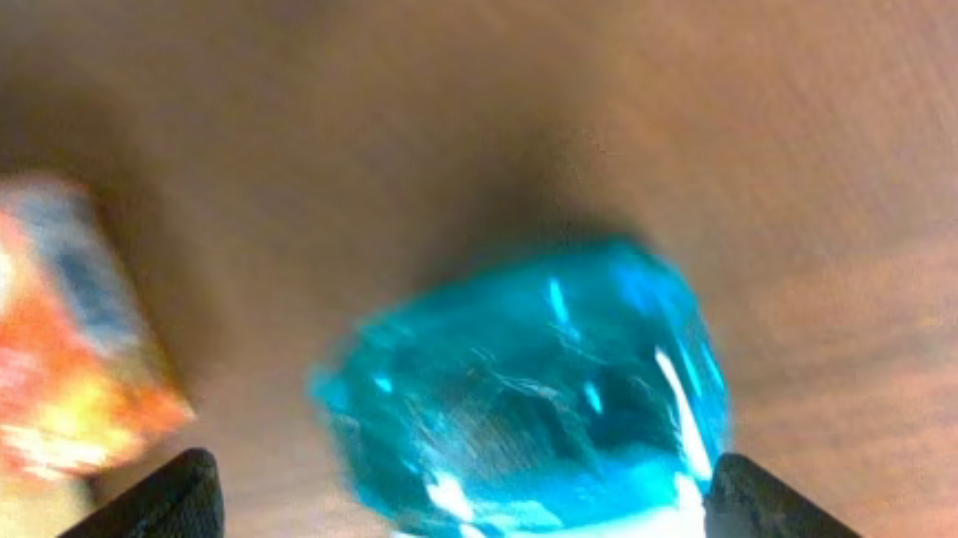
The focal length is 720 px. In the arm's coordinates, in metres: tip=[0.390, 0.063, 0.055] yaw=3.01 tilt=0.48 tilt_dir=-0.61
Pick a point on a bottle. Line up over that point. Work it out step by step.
Bottle: at (523, 397)
Where the gripper would land: (581, 344)
Error right in the picture: about -0.011 m
Error up in the picture: about -0.014 m
Picture right, in the arm's axes = (cos(yaw), sin(yaw)) = (cos(3.01), sin(3.01)) = (-0.991, 0.131)
Picture up, in the arm's axes = (-sin(yaw), cos(yaw)) = (-0.131, -0.991)
Move = error right * picture right + error up * picture up = -0.011 * (-0.991, 0.131) + (-0.014) * (-0.131, -0.991) = (0.013, 0.012) m
Target = tip + move = (0.390, 0.063) + (0.013, 0.012) = (0.403, 0.075) m
Distance to move = sqrt(0.013^2 + 0.012^2) = 0.018 m
Lined up before the move (within 0.02 m)? 0.018 < 0.02, so yes
